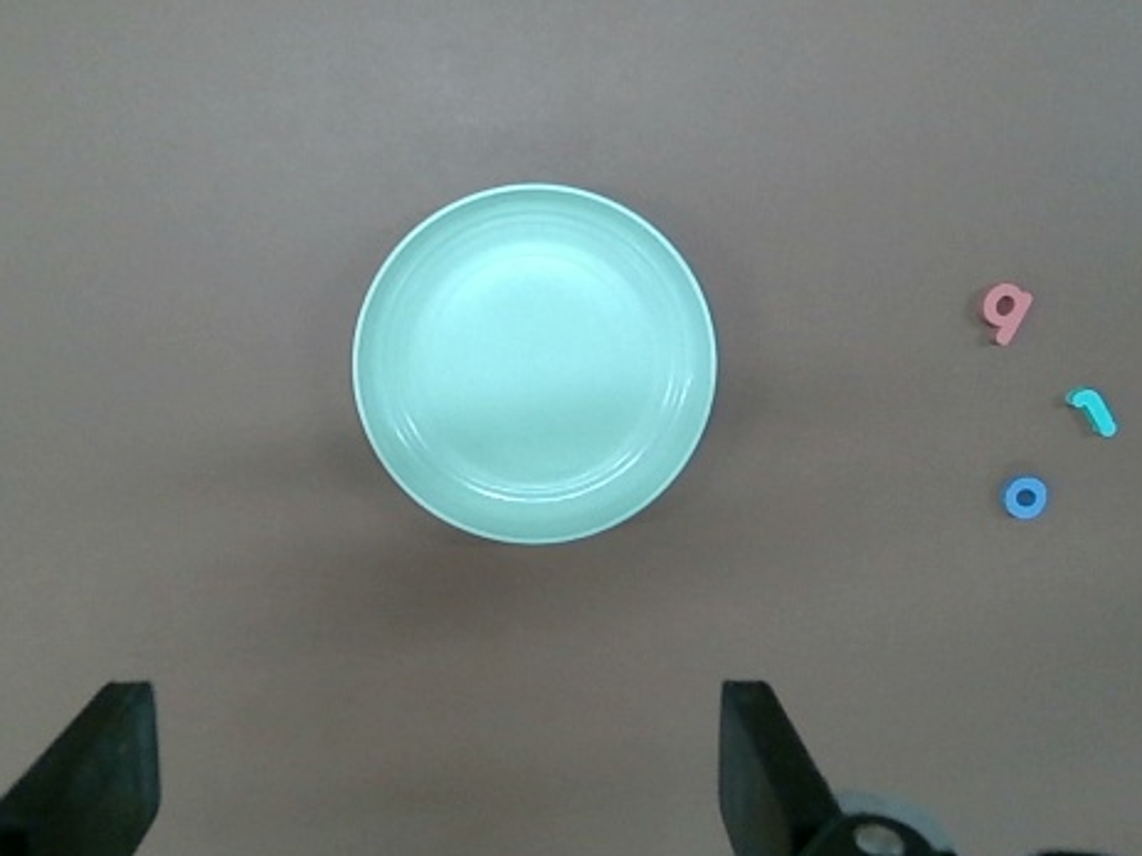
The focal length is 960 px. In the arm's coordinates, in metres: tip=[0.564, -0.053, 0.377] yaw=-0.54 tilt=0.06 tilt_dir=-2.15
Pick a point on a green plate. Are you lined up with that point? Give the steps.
Green plate: at (534, 366)
Going straight down, the gripper lands at: (484, 354)
Offset right in the image ≈ 0.027 m
Offset up in the image ≈ -0.007 m
Image right, in the arm's axes = (cos(yaw), sin(yaw)) = (cos(-0.54), sin(-0.54)) = (0.858, -0.514)
Image up, in the arm's axes = (-sin(yaw), cos(yaw)) = (0.514, 0.858)
Move = offset right * image right + offset up * image up = 0.027 * (0.858, -0.514) + (-0.007) * (0.514, 0.858) = (0.020, -0.020) m
Goal = tip + move = (0.564, -0.053) + (0.020, -0.020) = (0.584, -0.073) m
Distance to move = sqrt(0.020^2 + (-0.020)^2) = 0.028 m
Lined up (within 0.02 m)? 0.028 >= 0.02, so no
